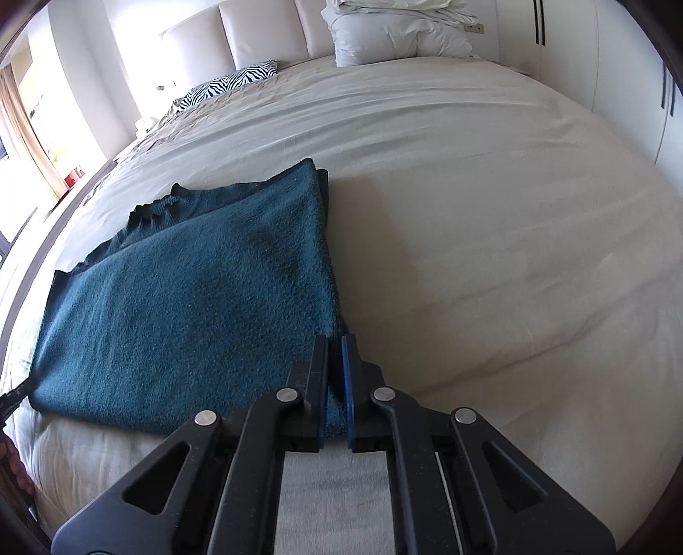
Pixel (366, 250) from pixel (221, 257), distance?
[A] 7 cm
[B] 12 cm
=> B
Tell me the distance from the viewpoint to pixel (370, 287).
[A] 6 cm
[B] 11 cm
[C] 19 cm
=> C
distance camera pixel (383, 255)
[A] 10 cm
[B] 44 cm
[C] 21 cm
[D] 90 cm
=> C
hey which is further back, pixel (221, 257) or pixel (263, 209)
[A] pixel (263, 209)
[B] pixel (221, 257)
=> A
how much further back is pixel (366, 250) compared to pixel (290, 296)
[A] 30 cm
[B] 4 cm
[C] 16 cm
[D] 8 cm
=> B
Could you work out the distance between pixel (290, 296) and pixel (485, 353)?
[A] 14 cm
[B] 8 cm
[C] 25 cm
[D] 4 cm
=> A
